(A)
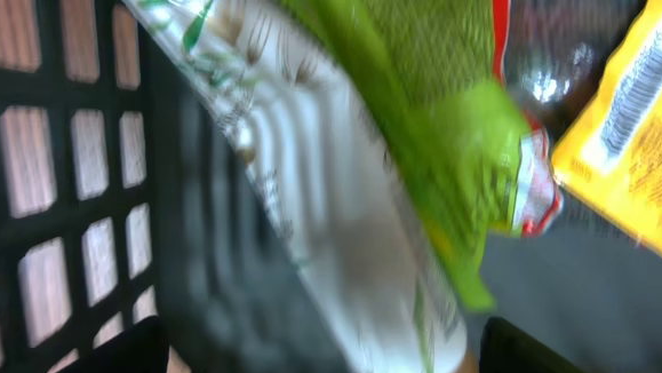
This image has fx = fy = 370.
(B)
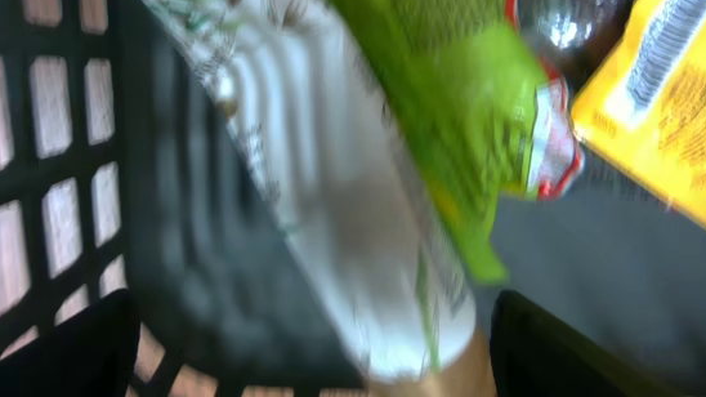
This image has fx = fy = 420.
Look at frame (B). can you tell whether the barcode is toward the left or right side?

right

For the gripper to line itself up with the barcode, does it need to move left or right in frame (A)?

right

